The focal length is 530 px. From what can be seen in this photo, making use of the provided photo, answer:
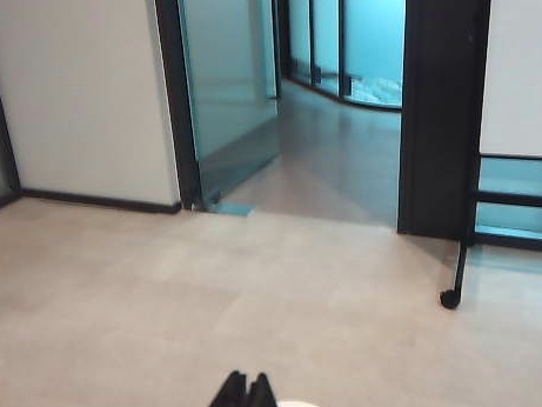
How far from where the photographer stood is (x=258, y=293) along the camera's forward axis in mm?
1882

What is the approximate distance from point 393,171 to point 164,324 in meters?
1.714

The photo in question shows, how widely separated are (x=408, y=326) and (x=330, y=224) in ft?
2.626

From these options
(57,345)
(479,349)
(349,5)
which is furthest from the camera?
(349,5)

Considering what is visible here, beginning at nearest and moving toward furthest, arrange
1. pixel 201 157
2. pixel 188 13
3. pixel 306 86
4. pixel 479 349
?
pixel 479 349 → pixel 188 13 → pixel 201 157 → pixel 306 86

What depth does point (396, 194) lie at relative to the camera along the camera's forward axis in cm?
265.0

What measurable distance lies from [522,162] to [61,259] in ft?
5.870

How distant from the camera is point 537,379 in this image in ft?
4.584

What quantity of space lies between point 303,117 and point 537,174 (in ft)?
8.663

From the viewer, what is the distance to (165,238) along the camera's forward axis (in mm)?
2337

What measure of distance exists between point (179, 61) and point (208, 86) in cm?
24.8

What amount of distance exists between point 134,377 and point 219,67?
158.5 cm

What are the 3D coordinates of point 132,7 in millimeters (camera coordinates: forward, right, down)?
(2251, -577, -817)

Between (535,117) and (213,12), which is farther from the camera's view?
(213,12)

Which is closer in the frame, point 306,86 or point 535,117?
point 535,117

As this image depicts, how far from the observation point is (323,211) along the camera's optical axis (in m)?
2.510

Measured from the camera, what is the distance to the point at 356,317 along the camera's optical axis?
1715mm

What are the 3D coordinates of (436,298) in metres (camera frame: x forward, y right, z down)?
(1.777, 0.556, 0.317)

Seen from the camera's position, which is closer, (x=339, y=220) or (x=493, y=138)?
(x=493, y=138)

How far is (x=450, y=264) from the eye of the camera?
198.0cm

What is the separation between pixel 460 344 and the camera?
155.4 cm

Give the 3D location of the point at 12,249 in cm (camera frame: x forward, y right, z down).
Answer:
(232.9, -108.3, 19.3)

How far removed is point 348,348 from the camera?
5.143ft
